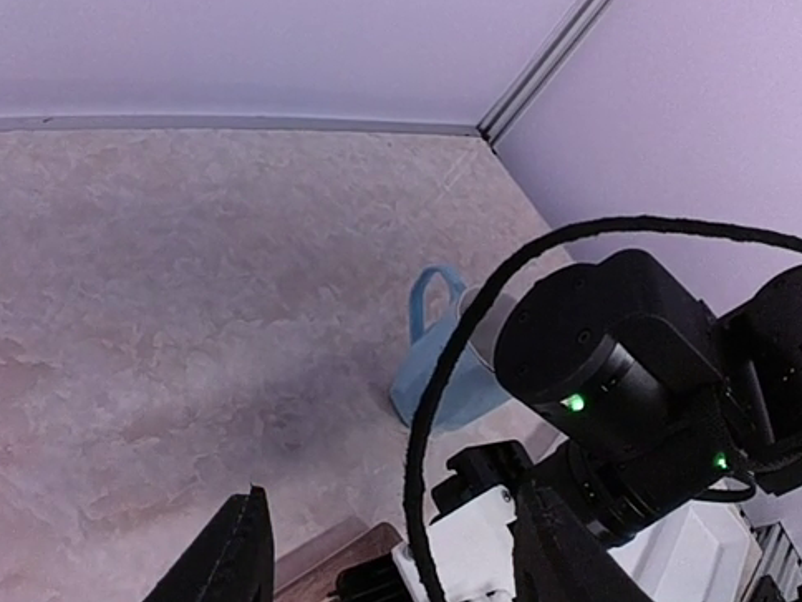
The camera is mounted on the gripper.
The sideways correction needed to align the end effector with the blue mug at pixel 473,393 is 2.4 in to the right.
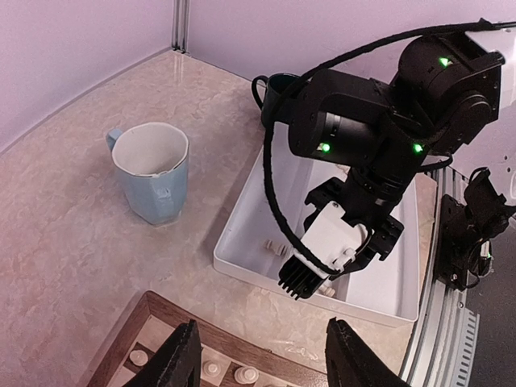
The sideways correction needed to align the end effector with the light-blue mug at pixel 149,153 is 5.2 in to the left.
